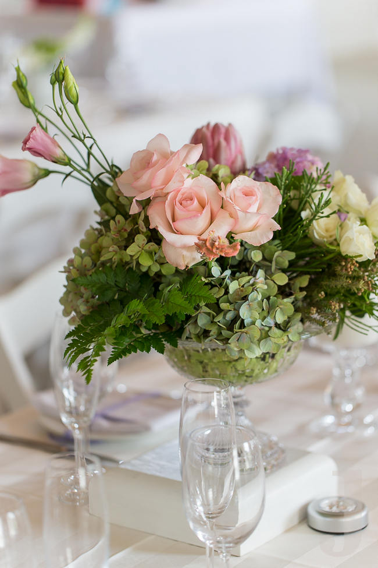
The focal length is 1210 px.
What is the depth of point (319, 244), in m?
1.316
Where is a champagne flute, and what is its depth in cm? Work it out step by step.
Location: (72, 390)
Edge pixels: (57, 314), (82, 464)
Span in the image = sqrt((82 - 57)^2 + (464 - 314)^2) = 152 px
Actual span: about 18.6 cm
Distance = focal length * actual span / span in the image = 1210 * 18.6 / 152 = 148.1 cm
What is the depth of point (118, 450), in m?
1.576
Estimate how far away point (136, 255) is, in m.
1.256
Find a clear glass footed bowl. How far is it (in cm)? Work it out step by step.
Location: (227, 363)
Edge pixels: (168, 360), (291, 363)
Span in the image = sqrt((291 - 168)^2 + (363 - 360)^2) = 123 px
Actual span: about 13.7 cm
Distance = focal length * actual span / span in the image = 1210 * 13.7 / 123 = 134.8 cm
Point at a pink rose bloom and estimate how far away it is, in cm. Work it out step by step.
Location: (189, 218)
Edge pixels: (168, 261), (210, 179)
Span in the image = sqrt((210 - 168)^2 + (261 - 179)^2) = 92 px
Actual span: about 9.3 cm
Distance = focal length * actual span / span in the image = 1210 * 9.3 / 92 = 122.3 cm
